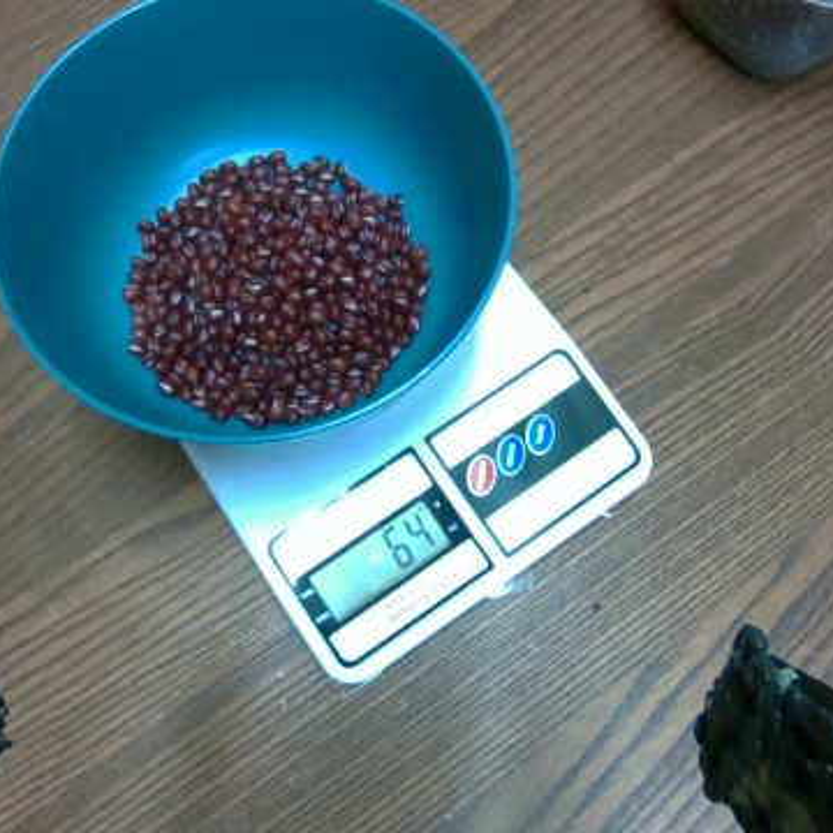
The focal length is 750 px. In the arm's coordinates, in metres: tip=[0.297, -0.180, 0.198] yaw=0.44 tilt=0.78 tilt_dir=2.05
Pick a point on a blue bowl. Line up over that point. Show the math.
Blue bowl: at (207, 82)
Spot straight below the gripper: (378, 673)
Offset right in the picture ≈ -0.066 m
Offset up in the picture ≈ 0.214 m
Picture right, in the arm's axes = (cos(yaw), sin(yaw)) = (cos(0.44), sin(0.44)) = (0.905, 0.426)
Picture up, in the arm's axes = (-sin(yaw), cos(yaw)) = (-0.426, 0.905)
Move = offset right · picture right + offset up · picture up = -0.066 · (0.905, 0.426) + 0.214 · (-0.426, 0.905) = (-0.151, 0.166) m
Goal = tip + move = (0.297, -0.180) + (-0.151, 0.166) = (0.146, -0.014) m
Distance to move = √((-0.151)² + 0.166²) = 0.224 m
Lined up to begin with (within 0.02 m)? 0.224 ≥ 0.02, so no
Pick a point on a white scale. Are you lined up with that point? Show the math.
White scale: at (396, 510)
Spot straight below the gripper: (378, 673)
Offset right in the picture ≈ 0.006 m
Offset up in the picture ≈ 0.060 m
Picture right, in the arm's axes = (cos(yaw), sin(yaw)) = (cos(0.44), sin(0.44)) = (0.905, 0.426)
Picture up, in the arm's axes = (-sin(yaw), cos(yaw)) = (-0.426, 0.905)
Move = offset right · picture right + offset up · picture up = 0.006 · (0.905, 0.426) + 0.060 · (-0.426, 0.905) = (-0.020, 0.057) m
Goal = tip + move = (0.297, -0.180) + (-0.020, 0.057) = (0.277, -0.123) m
Distance to move = √((-0.020)² + 0.057²) = 0.060 m
Lined up (within 0.02 m)? 0.060 ≥ 0.02, so no
